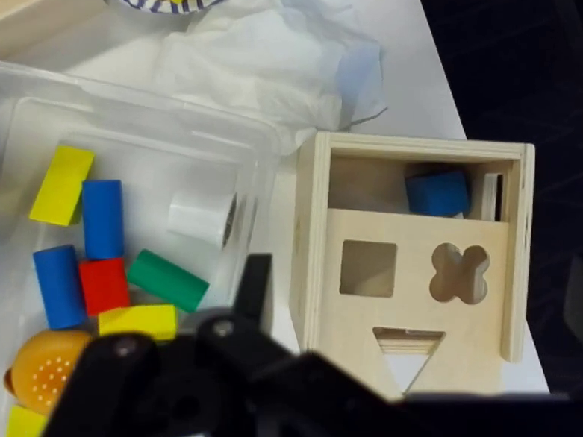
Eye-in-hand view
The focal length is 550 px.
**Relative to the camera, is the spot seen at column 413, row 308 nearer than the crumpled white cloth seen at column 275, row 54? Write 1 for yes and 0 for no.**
1

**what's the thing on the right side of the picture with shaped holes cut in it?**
a wooden shape sorter box

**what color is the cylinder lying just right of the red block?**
the cylinder is green.

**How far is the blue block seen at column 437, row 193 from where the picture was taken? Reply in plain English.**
Around 0.403 m.

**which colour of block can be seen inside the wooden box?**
a blue one

